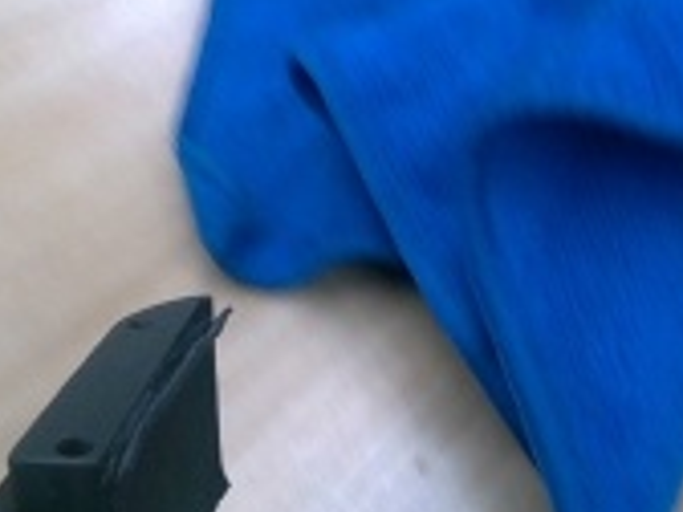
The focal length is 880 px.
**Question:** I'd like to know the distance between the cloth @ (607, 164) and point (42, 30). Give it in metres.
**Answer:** 0.148

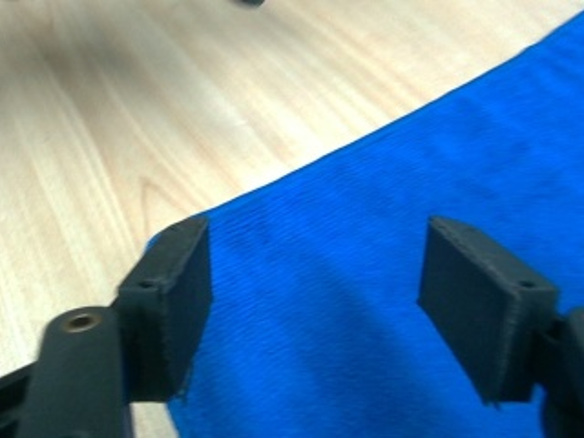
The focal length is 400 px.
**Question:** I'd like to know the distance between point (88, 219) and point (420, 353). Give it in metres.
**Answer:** 0.141

